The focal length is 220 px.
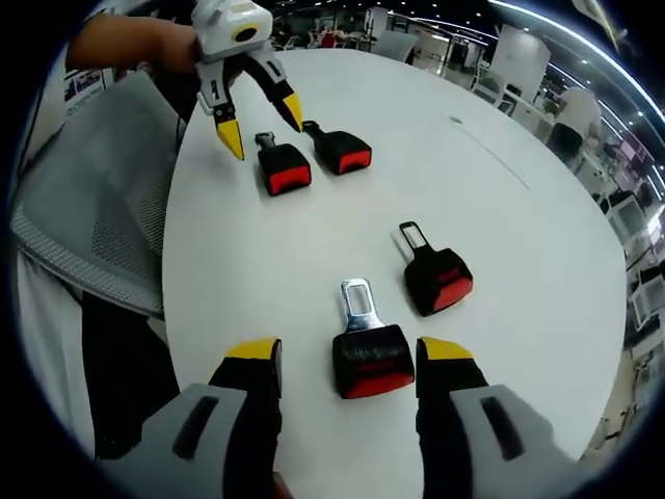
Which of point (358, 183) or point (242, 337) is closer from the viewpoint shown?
point (242, 337)

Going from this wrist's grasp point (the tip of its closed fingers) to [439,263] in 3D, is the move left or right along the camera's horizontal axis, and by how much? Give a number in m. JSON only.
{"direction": "right", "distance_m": 0.079}

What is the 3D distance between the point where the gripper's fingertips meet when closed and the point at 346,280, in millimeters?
67

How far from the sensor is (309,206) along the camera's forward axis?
228 millimetres

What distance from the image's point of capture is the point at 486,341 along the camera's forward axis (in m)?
0.155

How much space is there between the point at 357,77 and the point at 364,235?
69.9 centimetres

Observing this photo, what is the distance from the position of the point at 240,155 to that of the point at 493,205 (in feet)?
1.133

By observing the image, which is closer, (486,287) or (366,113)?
(486,287)

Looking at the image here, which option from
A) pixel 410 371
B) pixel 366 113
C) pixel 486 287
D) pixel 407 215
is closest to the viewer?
pixel 410 371

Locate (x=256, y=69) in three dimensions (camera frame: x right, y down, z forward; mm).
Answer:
(-95, -208, 177)

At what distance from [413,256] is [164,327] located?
242 millimetres

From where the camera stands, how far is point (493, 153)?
390 millimetres

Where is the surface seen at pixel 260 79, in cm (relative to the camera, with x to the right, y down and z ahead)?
(-9.1, -19.9, 18.9)

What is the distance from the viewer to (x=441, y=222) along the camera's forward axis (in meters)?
0.230

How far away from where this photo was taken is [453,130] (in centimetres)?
41.8

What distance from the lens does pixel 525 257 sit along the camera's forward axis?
0.705ft

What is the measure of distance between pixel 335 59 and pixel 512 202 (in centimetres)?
101.5

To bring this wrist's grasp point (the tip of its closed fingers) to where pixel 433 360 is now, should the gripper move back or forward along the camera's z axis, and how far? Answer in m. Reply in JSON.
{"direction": "back", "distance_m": 0.046}

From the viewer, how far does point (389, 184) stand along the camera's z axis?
10.21 inches

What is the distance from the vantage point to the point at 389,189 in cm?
25.4

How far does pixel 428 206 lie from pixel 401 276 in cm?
10.7

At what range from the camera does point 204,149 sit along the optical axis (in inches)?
11.43

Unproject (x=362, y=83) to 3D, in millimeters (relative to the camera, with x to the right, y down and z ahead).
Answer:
(74, -519, 545)

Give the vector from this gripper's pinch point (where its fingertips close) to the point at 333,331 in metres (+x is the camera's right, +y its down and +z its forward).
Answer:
(-0.008, -0.001, 0.032)

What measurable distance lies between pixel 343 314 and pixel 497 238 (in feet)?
0.711

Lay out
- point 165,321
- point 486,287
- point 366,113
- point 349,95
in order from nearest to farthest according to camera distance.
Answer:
point 165,321, point 486,287, point 366,113, point 349,95

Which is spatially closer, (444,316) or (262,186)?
(444,316)
